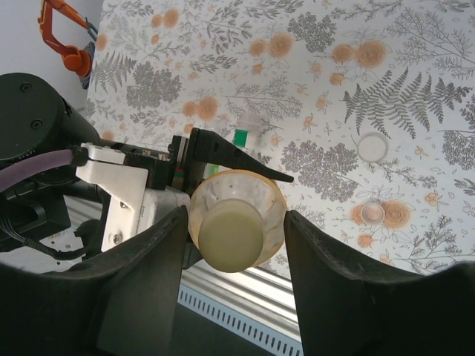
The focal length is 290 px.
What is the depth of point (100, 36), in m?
0.710
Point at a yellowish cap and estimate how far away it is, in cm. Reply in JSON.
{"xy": [231, 242], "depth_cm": 12.8}
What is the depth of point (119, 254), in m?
0.086
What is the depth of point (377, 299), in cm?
5.0
